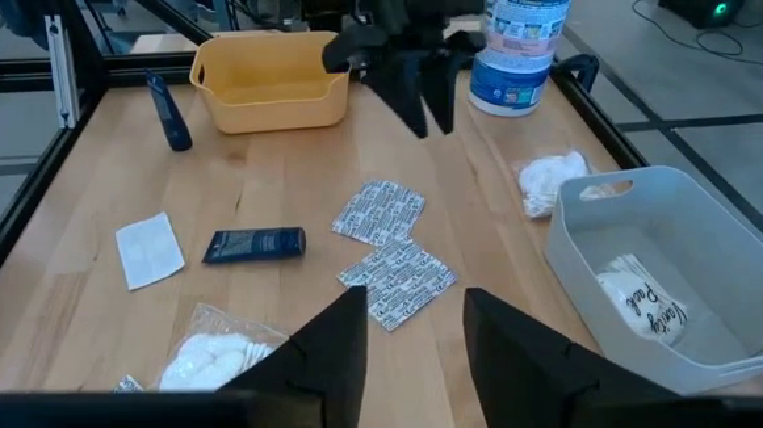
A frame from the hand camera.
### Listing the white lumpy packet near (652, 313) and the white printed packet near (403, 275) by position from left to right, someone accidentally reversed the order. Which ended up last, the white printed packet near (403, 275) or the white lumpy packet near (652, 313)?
the white printed packet

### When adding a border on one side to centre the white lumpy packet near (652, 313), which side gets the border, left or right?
right

